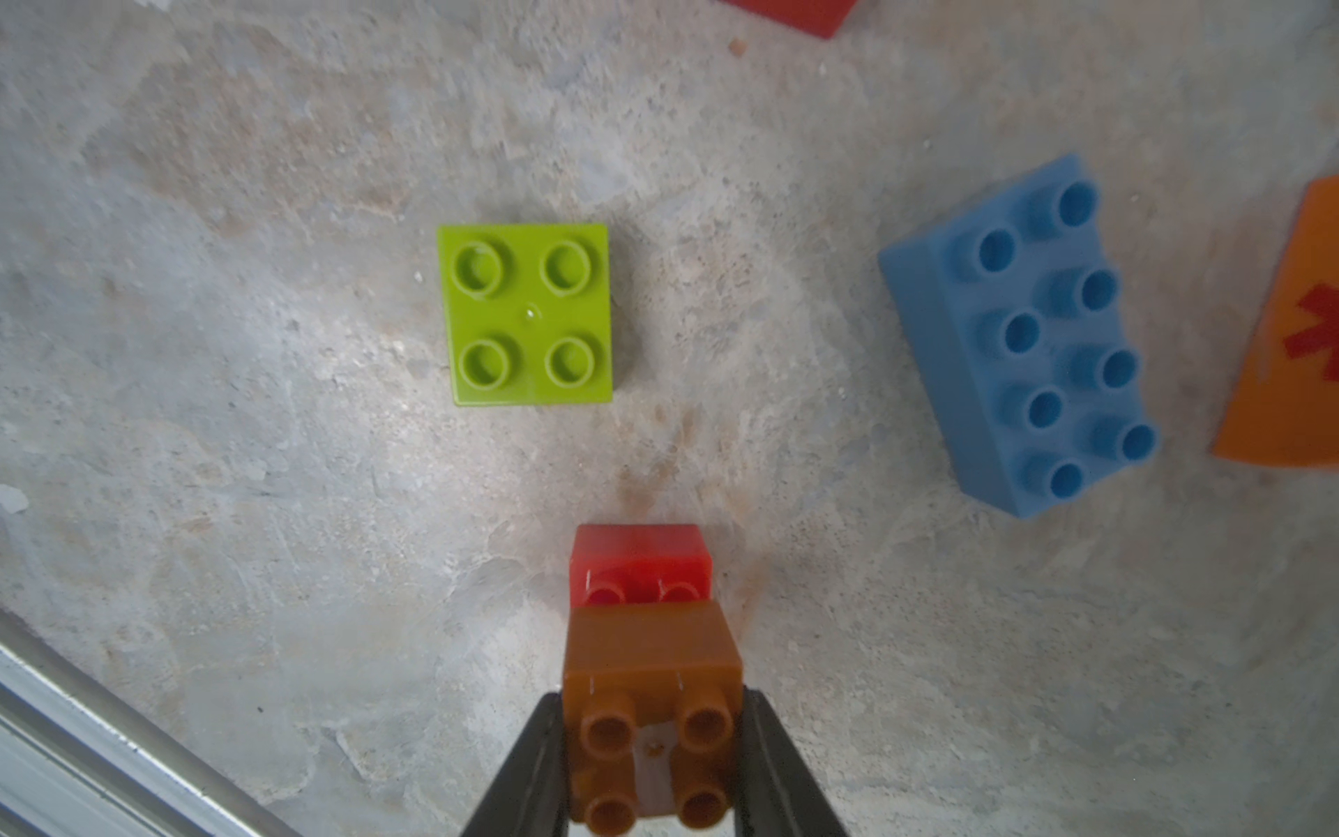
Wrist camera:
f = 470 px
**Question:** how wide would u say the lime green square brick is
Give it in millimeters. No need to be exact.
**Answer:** It measures about 31 millimetres.

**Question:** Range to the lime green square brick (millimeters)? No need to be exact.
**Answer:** Its depth is about 91 millimetres.

